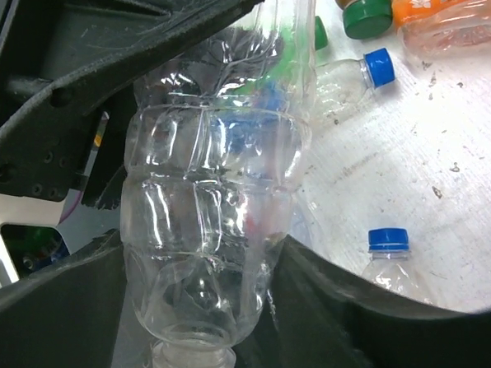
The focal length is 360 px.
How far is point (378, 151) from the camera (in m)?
0.329
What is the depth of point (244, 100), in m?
0.120
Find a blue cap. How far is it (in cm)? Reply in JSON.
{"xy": [377, 60], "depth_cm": 29.8}
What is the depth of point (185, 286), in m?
0.115
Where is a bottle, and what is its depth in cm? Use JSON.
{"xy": [447, 24], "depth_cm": 25.9}
